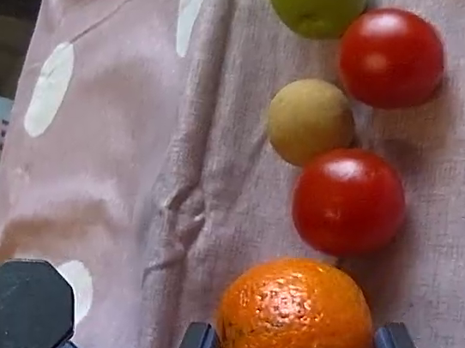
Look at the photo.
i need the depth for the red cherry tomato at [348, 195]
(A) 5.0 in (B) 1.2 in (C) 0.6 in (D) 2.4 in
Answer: A
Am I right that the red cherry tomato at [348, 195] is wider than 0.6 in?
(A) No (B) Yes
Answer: B
